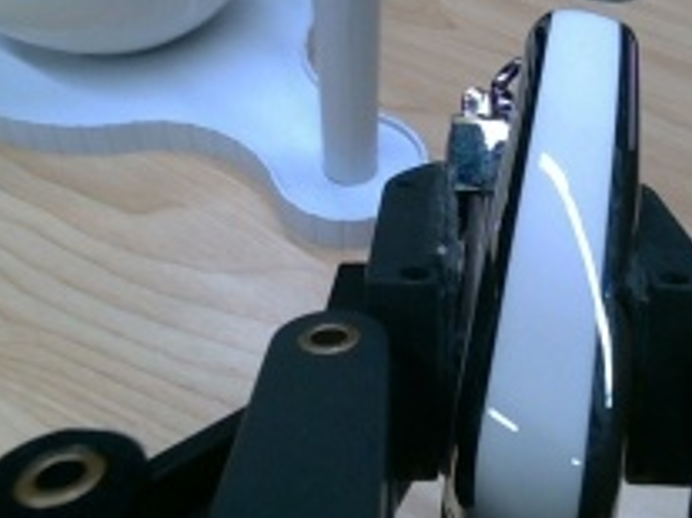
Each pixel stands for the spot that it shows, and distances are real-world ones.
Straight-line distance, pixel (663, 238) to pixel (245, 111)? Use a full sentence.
The straight-line distance between pixel (663, 238) and pixel (245, 111) is 23 cm.
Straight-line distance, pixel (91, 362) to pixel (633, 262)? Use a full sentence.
The straight-line distance between pixel (91, 362) and pixel (633, 262) is 20 cm.
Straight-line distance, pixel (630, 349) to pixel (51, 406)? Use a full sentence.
The straight-line distance between pixel (630, 349) and pixel (51, 406) is 20 cm.
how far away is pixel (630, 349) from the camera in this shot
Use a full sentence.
Along the camera's viewing axis, pixel (630, 349) is 7 cm out.
